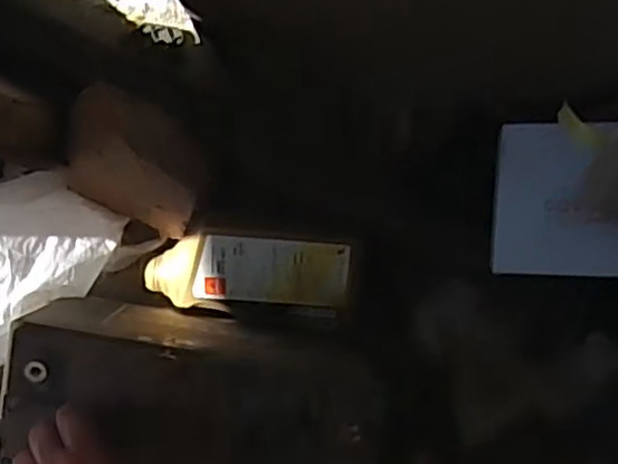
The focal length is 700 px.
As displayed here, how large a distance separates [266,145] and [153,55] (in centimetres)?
14.6

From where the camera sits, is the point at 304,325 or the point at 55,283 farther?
the point at 304,325

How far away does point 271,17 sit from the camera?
2.266 feet

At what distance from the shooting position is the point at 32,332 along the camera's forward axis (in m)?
0.554

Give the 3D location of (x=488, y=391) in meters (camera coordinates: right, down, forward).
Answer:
(0.198, 0.179, 0.782)

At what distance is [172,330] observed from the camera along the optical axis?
0.626 meters

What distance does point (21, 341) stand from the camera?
549mm

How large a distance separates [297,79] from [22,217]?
0.301 m

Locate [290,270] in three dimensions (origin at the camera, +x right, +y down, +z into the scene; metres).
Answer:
(-0.020, 0.038, 0.688)

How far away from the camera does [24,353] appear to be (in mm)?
548

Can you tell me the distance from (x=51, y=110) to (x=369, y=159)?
1.040ft

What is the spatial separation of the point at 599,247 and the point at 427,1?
0.878ft

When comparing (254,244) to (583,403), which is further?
(583,403)

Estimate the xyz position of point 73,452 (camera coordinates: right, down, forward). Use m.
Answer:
(-0.172, 0.160, 0.480)

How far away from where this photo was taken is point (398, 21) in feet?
2.269

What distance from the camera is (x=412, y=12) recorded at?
0.685m

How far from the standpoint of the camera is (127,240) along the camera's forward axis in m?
0.728

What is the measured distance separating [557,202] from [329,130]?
0.770ft

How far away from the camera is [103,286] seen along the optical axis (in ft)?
2.405

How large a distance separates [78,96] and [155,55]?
114 millimetres
